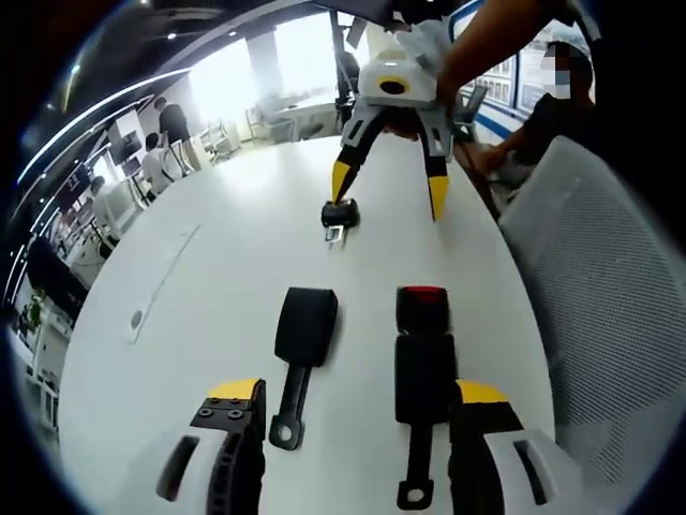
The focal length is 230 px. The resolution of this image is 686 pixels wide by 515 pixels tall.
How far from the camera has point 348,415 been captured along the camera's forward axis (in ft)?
0.556

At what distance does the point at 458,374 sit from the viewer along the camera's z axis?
0.179 m

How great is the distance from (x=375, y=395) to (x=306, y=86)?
431.3cm

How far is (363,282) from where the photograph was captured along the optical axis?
258 millimetres

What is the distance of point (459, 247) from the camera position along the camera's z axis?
10.88 inches

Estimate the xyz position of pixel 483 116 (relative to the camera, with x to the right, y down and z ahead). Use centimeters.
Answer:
(145.4, -179.9, 179.7)

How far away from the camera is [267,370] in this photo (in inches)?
7.94

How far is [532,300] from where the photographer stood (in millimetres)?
232

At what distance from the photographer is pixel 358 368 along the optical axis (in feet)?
0.644

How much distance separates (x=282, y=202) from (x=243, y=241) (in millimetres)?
113

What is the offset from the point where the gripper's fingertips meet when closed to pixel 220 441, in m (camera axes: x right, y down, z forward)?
(-0.048, -0.004, -0.066)

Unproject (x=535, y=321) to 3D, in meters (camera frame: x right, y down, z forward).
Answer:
(0.205, 0.052, 0.195)

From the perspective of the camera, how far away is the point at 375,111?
0.668 feet

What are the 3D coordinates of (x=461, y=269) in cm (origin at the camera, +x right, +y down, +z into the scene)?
(12.8, -0.7, 25.3)

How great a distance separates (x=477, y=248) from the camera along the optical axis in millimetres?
272

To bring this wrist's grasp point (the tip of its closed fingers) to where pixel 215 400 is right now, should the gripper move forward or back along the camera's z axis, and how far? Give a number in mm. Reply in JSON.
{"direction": "back", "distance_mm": 43}

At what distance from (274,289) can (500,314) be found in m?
0.264

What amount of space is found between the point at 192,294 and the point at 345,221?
0.846 feet

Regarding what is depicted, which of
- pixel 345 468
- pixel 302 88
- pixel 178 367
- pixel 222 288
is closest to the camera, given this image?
pixel 345 468

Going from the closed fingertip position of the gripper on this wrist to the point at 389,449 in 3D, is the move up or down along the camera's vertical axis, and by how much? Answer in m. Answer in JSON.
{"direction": "down", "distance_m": 0.085}

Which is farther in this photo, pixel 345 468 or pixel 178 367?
pixel 178 367

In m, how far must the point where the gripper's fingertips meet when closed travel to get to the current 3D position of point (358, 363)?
0.087

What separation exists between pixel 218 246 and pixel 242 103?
15.458 feet

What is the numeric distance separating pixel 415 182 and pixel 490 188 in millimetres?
718

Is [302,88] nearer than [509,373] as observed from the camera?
No

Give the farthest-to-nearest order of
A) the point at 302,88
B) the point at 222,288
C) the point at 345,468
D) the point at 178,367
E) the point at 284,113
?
the point at 302,88, the point at 284,113, the point at 222,288, the point at 178,367, the point at 345,468

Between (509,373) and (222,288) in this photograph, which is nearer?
(509,373)
